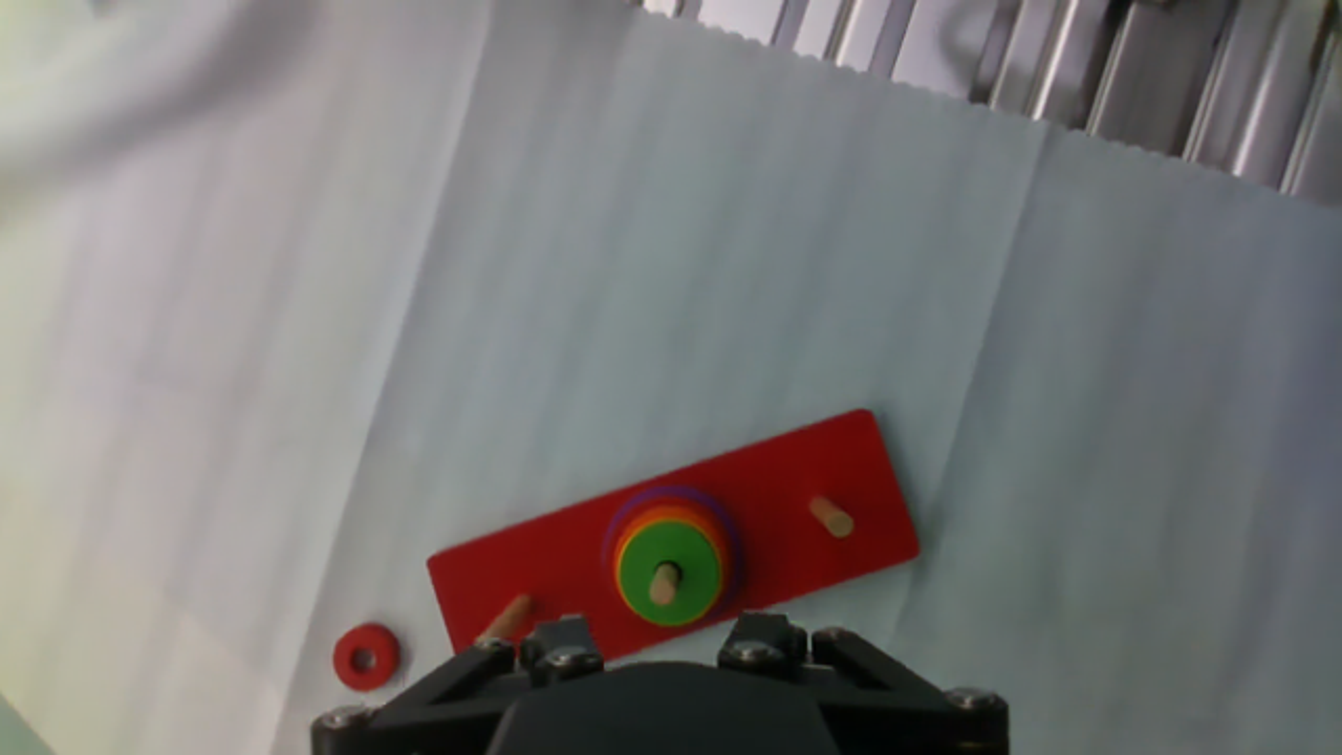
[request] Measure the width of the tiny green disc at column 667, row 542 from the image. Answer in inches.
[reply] 1.4
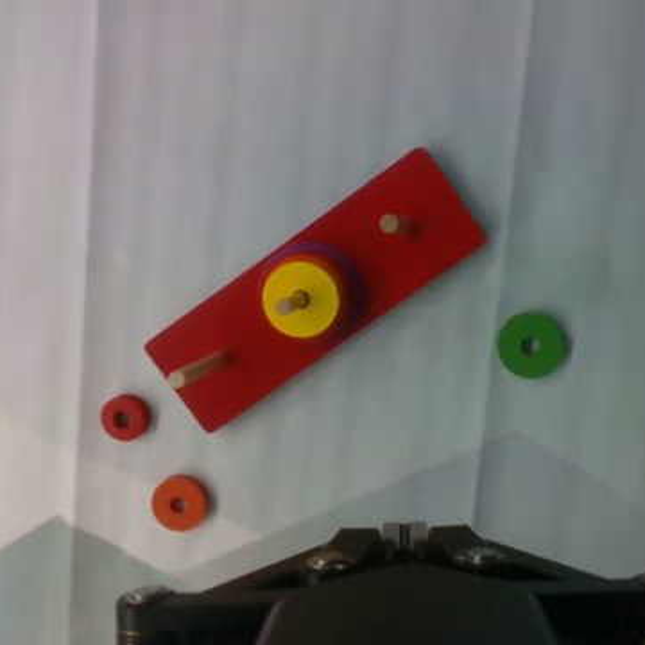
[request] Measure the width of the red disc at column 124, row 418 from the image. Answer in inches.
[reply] 1.0
